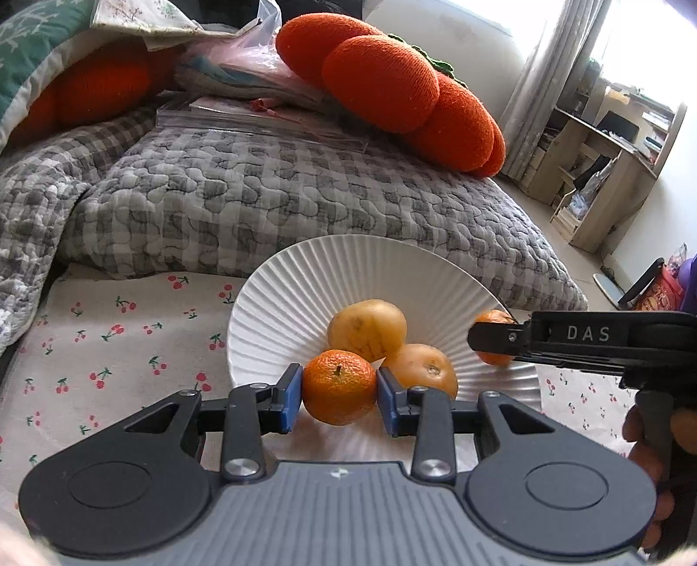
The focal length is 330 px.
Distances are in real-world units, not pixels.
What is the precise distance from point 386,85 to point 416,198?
12.5 centimetres

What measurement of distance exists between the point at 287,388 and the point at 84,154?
0.327 m

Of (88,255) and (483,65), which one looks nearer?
(88,255)

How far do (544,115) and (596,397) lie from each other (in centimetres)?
219.0

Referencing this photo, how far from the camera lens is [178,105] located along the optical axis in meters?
0.297

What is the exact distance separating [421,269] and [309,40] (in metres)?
0.289

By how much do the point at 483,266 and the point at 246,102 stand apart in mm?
353

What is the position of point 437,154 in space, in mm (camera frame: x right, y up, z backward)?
(105, 151, -353)

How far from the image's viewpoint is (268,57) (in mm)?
388

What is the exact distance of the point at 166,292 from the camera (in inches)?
8.62

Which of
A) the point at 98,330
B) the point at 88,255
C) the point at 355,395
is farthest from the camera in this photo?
the point at 88,255

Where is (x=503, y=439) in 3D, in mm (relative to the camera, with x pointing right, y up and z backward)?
(37, -36, -64)

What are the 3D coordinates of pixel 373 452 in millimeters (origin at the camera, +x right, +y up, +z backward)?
(14, -93, -162)

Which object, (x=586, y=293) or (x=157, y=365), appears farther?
(x=586, y=293)

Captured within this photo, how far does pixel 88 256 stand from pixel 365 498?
0.880 ft

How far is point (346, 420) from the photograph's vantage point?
0.135 m

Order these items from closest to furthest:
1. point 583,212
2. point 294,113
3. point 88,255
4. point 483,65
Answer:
point 88,255, point 294,113, point 583,212, point 483,65

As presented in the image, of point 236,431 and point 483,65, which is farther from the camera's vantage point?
point 483,65

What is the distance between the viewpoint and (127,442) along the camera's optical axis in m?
0.057

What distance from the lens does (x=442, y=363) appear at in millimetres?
186

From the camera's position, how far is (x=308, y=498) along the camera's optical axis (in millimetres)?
50

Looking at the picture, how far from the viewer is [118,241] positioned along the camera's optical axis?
203mm

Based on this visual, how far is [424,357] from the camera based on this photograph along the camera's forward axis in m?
0.183
